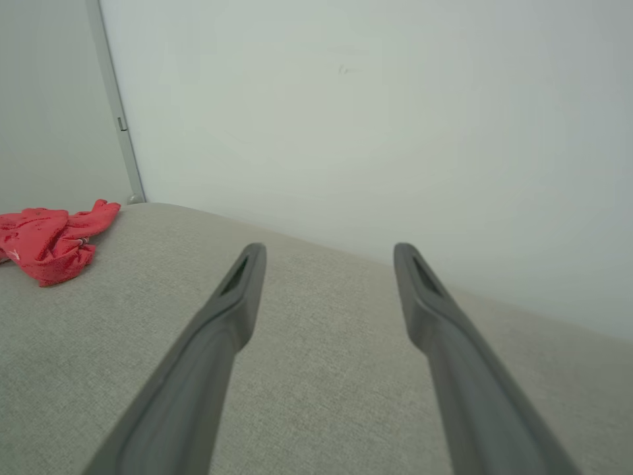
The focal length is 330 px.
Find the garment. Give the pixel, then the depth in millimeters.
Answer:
(30, 238), 406 millimeters

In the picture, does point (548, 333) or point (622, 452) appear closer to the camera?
point (622, 452)

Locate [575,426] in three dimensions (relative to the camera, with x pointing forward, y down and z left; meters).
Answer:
(0.242, 0.150, -0.206)

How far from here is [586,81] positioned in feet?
1.306

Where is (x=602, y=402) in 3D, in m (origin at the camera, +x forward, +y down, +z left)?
(0.263, 0.143, -0.248)

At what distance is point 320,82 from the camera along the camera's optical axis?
1.910 ft

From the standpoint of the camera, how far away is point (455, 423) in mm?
64

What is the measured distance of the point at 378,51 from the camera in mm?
513

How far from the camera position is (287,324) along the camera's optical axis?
0.334 meters

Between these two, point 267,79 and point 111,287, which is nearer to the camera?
point 111,287

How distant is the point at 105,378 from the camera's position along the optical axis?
10.93 inches

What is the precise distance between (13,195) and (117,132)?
0.291 meters

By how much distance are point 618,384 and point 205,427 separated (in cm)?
38.6

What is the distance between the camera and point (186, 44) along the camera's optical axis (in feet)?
2.290

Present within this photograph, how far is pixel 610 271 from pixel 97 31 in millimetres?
1178

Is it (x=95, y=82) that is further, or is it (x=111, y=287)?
(x=95, y=82)

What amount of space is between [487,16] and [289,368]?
1.686 feet

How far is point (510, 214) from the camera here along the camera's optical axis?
50.5cm
